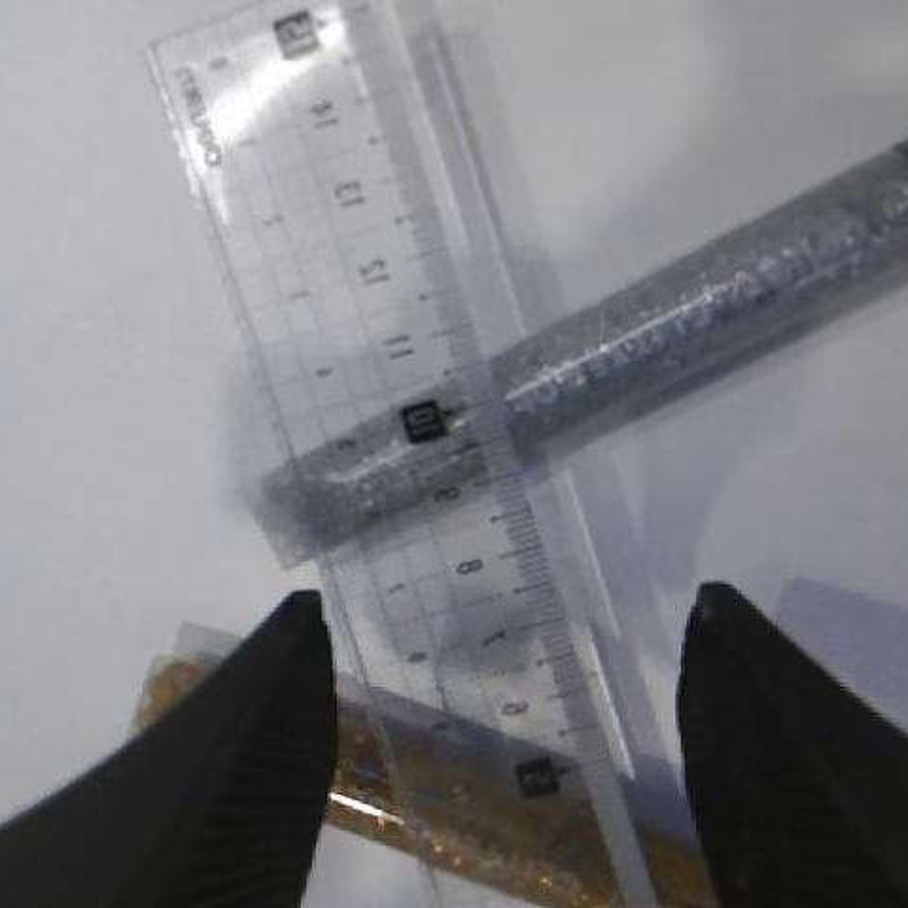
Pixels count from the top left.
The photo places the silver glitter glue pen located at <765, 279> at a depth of 4 inches.
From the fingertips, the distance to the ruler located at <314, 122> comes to 3 inches.
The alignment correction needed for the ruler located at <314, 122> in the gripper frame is 1 inch left and 2 inches up.
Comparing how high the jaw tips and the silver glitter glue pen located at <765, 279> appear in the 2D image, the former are lower.
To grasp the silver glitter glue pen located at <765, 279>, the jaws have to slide right.
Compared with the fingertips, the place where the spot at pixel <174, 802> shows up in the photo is lower.
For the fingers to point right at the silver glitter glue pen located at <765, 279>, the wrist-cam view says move up.
